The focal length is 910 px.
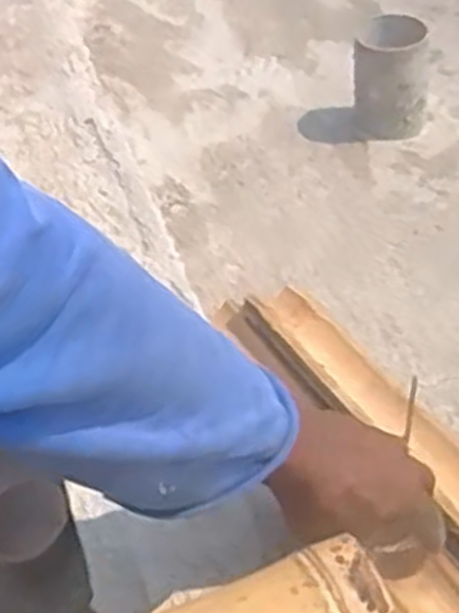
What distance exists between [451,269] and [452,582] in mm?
298

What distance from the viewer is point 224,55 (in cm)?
108.3

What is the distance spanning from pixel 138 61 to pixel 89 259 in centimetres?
80.5

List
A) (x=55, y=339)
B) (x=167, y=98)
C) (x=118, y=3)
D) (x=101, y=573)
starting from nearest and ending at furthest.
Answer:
1. (x=55, y=339)
2. (x=101, y=573)
3. (x=167, y=98)
4. (x=118, y=3)

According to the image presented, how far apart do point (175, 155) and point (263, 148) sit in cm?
9.1

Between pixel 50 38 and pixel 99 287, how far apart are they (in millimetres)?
758

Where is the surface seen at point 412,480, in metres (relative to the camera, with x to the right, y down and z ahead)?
(0.106, 0.099, 0.544)

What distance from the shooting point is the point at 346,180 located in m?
0.895

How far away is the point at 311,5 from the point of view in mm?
1165

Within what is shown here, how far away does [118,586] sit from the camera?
0.549 meters

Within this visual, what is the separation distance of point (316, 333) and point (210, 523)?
19.6 cm

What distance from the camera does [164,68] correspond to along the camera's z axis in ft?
3.512

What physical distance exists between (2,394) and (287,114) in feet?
2.336

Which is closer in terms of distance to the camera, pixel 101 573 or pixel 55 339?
pixel 55 339

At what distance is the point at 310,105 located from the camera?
0.989 meters

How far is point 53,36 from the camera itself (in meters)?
1.019

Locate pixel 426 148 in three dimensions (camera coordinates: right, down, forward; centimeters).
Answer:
(20.0, -16.2, 92.1)

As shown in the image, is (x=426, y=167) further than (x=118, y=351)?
Yes

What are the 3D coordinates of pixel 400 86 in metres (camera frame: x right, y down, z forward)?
(0.166, -0.214, 0.874)

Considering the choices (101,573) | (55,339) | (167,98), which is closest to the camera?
(55,339)

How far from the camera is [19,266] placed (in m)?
0.289

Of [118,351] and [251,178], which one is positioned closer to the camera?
[118,351]

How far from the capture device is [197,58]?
1081mm
